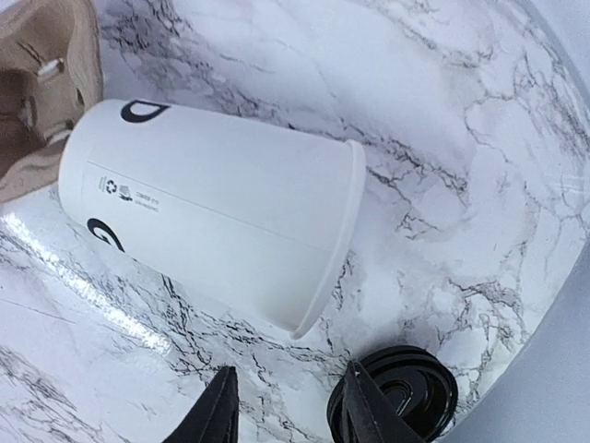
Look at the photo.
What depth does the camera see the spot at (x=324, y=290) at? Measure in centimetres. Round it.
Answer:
10
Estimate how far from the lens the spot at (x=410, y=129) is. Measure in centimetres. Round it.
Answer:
18
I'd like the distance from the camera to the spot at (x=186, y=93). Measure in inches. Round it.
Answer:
6
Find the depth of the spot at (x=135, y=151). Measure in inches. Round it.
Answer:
4
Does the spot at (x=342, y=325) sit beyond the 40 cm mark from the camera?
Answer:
No
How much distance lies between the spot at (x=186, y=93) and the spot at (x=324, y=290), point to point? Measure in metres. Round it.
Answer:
0.13
